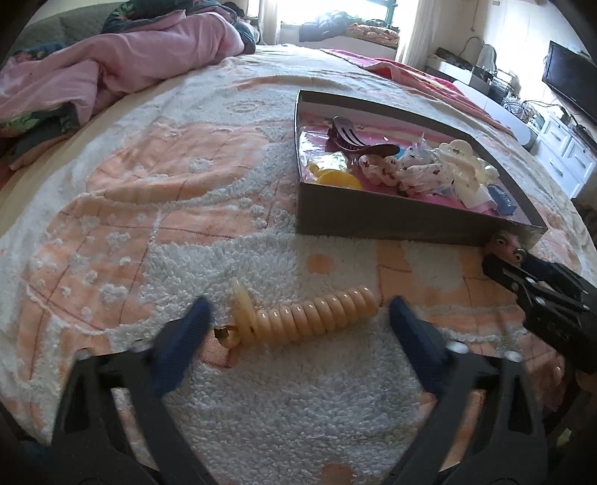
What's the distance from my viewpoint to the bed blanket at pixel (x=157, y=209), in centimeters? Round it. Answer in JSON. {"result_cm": 15}
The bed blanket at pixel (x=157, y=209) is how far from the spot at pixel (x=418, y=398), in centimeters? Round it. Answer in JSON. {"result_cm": 21}
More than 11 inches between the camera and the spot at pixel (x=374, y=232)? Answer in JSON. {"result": false}
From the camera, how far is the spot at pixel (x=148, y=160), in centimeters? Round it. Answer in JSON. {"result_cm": 21}
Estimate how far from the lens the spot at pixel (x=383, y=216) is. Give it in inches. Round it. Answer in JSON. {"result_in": 5}
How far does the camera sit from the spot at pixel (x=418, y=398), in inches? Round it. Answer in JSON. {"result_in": 3}
